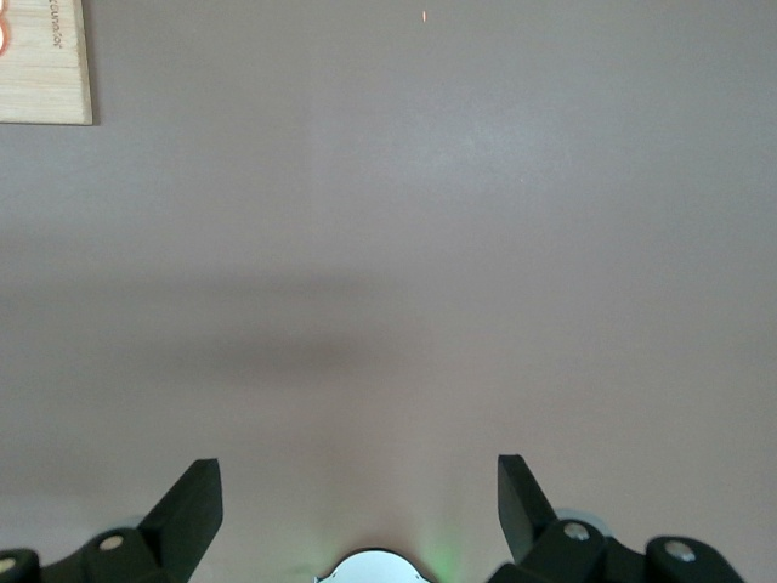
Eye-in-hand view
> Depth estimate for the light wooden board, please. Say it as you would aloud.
Fifty-six centimetres.
